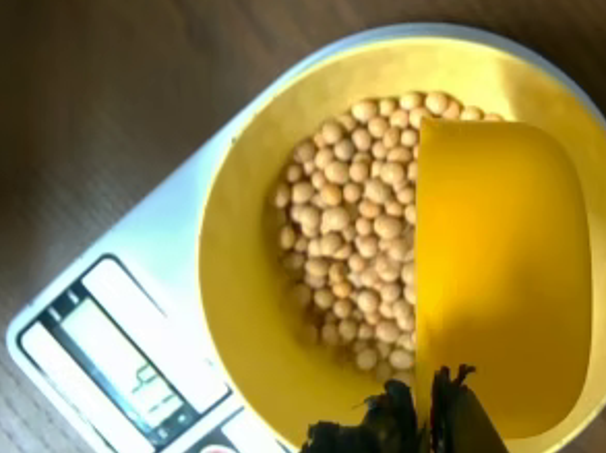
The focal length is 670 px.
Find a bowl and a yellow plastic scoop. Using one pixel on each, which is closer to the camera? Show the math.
Bowl: pixel (300, 389), depth ≈ 19.3 cm
Yellow plastic scoop: pixel (503, 267), depth ≈ 11.5 cm
Compare the depths: 11.5 < 19.3
Closer to the camera: yellow plastic scoop
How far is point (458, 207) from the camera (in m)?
0.117
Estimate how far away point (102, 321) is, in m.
0.242
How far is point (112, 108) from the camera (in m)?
0.253
